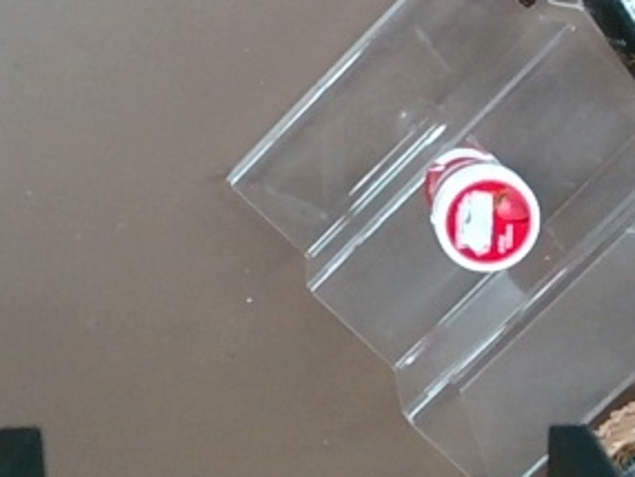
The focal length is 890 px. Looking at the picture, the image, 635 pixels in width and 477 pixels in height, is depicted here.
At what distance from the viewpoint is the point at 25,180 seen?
2.028ft

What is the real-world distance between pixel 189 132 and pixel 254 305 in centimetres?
13.1

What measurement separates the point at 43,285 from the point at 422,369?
0.891 ft

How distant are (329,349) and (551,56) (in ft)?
0.85

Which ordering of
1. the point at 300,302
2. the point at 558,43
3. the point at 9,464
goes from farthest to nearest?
the point at 300,302 → the point at 558,43 → the point at 9,464

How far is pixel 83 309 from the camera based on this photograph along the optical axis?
2.100ft

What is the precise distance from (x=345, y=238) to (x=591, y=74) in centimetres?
20.2

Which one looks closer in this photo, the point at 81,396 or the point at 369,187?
the point at 369,187

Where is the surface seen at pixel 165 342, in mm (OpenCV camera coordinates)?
(-108, 73, 645)

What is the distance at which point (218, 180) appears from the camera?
0.61 metres

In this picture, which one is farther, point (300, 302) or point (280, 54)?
point (300, 302)

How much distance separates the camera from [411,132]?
1.963 feet

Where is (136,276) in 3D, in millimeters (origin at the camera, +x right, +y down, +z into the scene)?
(-127, 26, 633)

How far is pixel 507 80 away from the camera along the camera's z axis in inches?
23.24

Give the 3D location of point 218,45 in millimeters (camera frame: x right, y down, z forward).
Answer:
(-67, -131, 591)

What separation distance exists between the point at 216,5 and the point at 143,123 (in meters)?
0.10

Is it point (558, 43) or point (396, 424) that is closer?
point (558, 43)

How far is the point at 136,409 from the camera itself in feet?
2.16

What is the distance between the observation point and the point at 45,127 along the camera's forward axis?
0.61 m

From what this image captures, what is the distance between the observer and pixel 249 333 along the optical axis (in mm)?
642

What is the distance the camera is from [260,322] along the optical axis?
64.0cm

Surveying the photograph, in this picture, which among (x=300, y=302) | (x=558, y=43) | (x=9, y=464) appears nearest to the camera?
(x=9, y=464)

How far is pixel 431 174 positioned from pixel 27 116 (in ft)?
0.99
